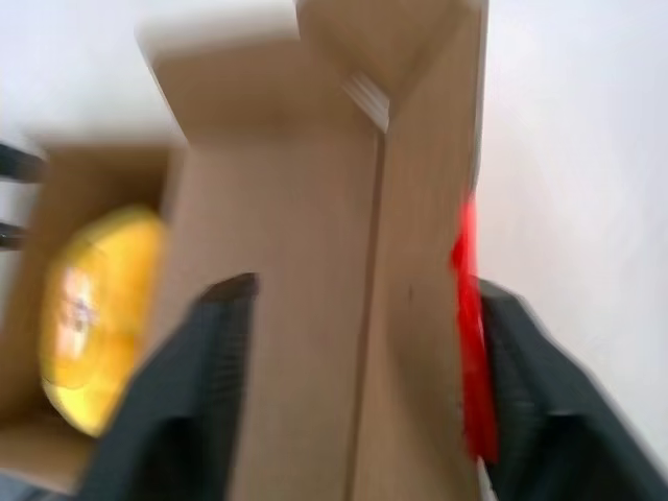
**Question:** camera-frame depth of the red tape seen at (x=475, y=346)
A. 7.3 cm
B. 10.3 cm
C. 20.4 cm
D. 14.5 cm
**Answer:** A

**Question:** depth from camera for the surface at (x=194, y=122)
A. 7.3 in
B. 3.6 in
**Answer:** A

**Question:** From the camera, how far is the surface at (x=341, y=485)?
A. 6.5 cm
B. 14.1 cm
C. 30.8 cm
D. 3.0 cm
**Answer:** B

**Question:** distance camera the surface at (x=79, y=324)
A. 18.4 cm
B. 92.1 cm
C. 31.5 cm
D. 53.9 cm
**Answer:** A

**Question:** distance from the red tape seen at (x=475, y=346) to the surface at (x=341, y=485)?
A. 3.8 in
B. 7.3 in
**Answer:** A

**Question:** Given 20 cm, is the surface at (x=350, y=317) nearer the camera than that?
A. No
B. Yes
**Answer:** B

